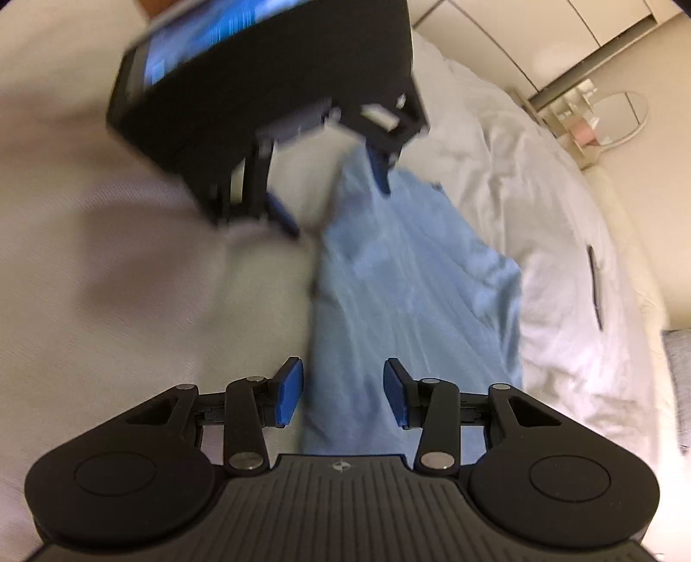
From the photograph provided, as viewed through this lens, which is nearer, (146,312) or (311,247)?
(146,312)

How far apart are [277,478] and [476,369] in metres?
0.221

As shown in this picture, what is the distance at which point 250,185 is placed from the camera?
17.5 centimetres

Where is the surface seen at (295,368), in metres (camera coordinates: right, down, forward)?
(-0.021, 0.027, 0.120)

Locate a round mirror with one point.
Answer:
(622, 113)

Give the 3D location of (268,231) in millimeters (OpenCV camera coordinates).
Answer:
(-55, -46, 213)

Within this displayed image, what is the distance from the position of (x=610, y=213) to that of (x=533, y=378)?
3.397 feet

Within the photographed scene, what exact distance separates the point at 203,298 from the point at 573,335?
1.642 ft

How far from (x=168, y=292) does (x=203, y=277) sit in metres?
0.024

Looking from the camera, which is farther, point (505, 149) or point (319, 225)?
point (505, 149)

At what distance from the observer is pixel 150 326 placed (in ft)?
0.447

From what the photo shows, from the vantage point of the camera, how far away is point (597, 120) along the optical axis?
1.060 metres

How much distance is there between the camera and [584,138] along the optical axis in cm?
108.0

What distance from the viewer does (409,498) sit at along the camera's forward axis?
0.155 ft

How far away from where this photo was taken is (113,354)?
117mm

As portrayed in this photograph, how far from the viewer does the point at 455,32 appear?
4.236ft

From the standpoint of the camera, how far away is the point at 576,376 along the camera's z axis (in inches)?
15.72

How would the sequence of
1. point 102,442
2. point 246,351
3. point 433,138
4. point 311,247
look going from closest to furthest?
point 102,442 < point 246,351 < point 311,247 < point 433,138
